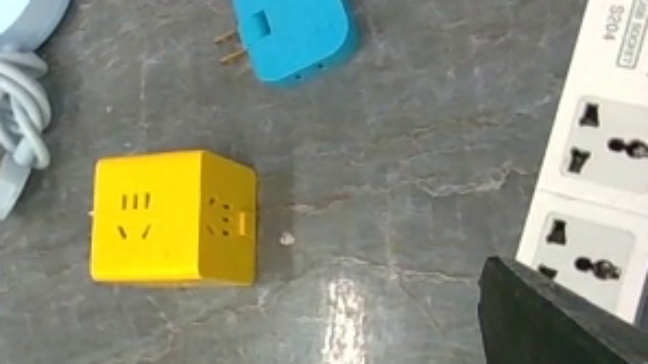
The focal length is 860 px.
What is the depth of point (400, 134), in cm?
40.9
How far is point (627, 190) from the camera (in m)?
0.331
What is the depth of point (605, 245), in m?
0.331
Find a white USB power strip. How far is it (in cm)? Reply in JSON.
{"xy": [596, 212], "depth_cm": 33.5}
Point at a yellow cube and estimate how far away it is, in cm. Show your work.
Position in the image: (175, 212)
Edges: (94, 217), (256, 217)
Size in the image = 256 - 94 = 162 px
Real size ~ 7.8 cm
Depth = focal length * real size / size in the image = 860 * 7.8 / 162 = 41.4 cm
